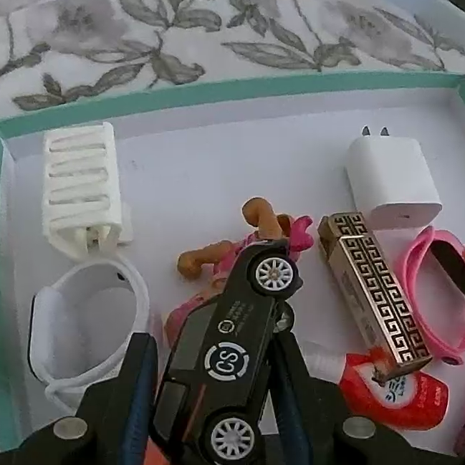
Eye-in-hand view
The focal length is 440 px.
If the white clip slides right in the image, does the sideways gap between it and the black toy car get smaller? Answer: yes
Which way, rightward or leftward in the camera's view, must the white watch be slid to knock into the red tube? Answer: rightward
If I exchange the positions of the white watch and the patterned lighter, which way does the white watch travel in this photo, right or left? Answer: right
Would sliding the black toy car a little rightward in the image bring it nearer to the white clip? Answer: no
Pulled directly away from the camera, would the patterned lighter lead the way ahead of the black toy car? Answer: yes
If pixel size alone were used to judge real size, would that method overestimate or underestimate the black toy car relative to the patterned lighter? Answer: overestimate
